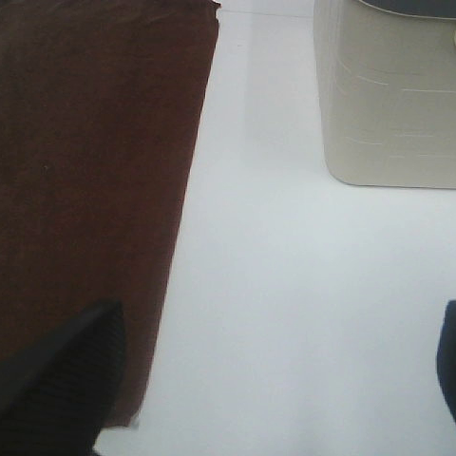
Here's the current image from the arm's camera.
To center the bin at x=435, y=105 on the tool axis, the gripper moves 13 cm to the right and 1 cm up.
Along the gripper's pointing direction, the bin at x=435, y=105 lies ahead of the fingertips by 29 cm.
